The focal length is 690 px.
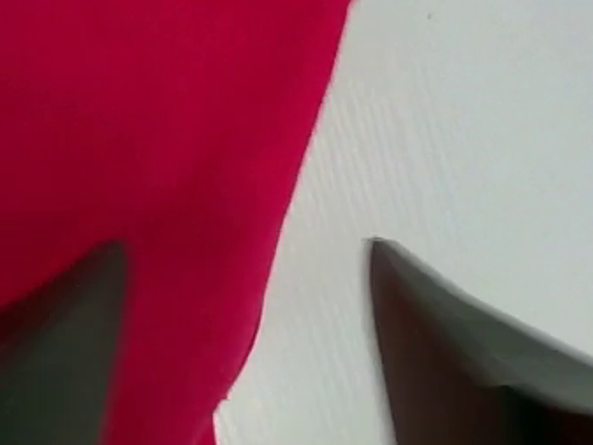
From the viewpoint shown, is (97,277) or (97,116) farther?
(97,116)

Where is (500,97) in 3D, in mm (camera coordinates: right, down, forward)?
(91, -56, 313)

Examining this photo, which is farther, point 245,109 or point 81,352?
point 245,109

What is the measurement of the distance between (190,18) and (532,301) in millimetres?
210

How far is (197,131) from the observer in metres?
0.219

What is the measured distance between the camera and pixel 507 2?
31.3 centimetres

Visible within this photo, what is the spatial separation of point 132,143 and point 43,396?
0.130m

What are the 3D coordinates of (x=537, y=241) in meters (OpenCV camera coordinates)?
(0.112, 0.008, 0.330)

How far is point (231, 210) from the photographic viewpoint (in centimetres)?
22.7

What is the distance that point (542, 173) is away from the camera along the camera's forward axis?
33.0 cm

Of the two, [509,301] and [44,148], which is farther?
[509,301]

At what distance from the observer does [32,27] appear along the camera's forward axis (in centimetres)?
18.8

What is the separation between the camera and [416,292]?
111 millimetres

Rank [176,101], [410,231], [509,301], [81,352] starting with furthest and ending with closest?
[509,301] → [410,231] → [176,101] → [81,352]

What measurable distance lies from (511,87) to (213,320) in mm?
180

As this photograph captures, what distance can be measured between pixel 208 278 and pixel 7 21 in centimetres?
9.9

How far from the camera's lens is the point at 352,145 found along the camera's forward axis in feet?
0.899

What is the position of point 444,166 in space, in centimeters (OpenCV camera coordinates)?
(6.3, -2.4, 29.8)

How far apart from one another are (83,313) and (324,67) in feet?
0.552

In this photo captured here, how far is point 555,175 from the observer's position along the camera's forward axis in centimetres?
33.4

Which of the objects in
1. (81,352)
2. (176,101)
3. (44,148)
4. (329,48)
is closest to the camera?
(81,352)

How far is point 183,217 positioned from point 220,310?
33 mm

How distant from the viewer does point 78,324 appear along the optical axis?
0.106 metres
